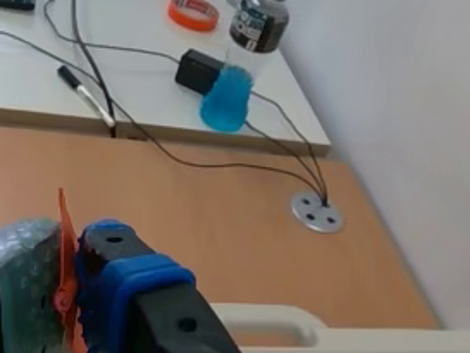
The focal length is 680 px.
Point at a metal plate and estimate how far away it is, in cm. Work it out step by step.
Position in the image: (321, 217)
Opposite edges: (291, 199), (341, 228)
Size in the image = √((341 - 291)² + (228 - 199)²) = 58 px
Real size ≈ 7.4 cm
Distance from the camera = focal length × real size / size in the image = 680 × 7.4 / 58 = 86.8 cm
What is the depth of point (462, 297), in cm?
78.9
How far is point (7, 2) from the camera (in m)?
1.05
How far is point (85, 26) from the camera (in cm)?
107.2
